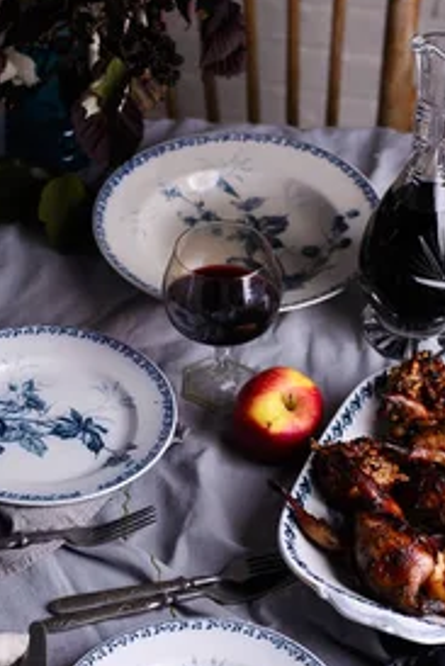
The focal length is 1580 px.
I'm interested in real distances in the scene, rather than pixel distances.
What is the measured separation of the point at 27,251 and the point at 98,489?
359mm

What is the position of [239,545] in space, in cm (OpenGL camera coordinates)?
(1, -16, -117)

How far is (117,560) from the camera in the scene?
1.16 metres

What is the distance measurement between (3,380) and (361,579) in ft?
1.26

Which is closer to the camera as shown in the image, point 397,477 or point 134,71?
point 397,477

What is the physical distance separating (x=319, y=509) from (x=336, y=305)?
12.1 inches

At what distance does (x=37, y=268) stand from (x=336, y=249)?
28 centimetres

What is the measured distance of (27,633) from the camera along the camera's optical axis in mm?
1082

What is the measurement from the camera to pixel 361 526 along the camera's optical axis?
109cm

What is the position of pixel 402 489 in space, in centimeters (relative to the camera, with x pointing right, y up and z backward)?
(13, -11, -115)

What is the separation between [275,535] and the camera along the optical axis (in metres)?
1.17

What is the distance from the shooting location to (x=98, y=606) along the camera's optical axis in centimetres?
110

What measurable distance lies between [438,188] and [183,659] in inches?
18.1

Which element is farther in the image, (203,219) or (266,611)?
(203,219)

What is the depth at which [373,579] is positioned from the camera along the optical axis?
1.07m

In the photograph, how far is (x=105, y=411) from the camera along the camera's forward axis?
128 centimetres

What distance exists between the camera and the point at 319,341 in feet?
4.50

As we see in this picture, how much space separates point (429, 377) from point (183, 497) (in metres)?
0.21

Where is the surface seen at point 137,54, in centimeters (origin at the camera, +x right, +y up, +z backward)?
(-7, 24, -138)

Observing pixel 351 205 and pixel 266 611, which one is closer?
pixel 266 611

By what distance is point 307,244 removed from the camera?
1.48m
